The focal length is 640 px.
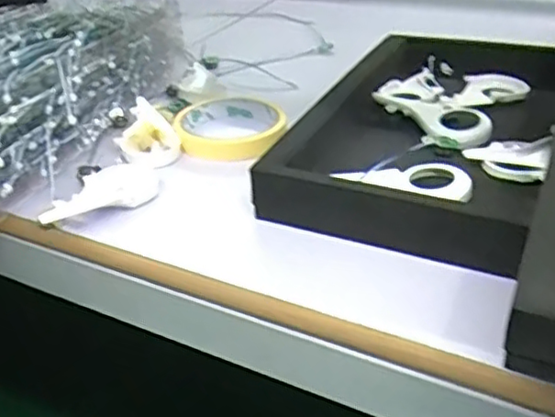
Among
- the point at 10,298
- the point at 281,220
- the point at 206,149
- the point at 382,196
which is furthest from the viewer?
the point at 10,298

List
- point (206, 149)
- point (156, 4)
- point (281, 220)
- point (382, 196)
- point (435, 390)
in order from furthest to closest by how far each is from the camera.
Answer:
point (156, 4) → point (206, 149) → point (281, 220) → point (382, 196) → point (435, 390)

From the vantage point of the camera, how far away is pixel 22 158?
427 millimetres

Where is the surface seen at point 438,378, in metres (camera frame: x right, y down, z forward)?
(0.078, 0.083, 0.315)

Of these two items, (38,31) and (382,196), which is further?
(38,31)

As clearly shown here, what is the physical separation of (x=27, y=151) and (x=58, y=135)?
37 millimetres

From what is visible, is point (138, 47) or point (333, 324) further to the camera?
point (138, 47)

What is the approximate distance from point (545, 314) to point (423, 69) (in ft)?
1.289

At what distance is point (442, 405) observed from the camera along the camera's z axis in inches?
12.63

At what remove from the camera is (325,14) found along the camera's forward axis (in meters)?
0.804

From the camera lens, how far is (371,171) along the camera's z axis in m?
0.412

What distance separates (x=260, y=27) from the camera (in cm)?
78.3

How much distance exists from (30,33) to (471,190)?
38.5cm

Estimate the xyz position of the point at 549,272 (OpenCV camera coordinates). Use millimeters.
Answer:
(104, 24, 250)

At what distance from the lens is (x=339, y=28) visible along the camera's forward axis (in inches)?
29.32

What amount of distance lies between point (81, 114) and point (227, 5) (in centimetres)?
39.2

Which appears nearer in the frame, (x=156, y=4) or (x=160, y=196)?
(x=160, y=196)

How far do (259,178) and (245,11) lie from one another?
0.488m

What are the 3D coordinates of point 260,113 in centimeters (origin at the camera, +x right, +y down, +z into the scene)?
(-1.4, -8.1, 54.6)

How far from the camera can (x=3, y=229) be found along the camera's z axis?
0.415 metres

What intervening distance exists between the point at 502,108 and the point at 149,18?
0.345 metres

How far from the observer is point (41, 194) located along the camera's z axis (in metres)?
0.448

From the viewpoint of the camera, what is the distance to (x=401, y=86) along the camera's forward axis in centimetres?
55.2
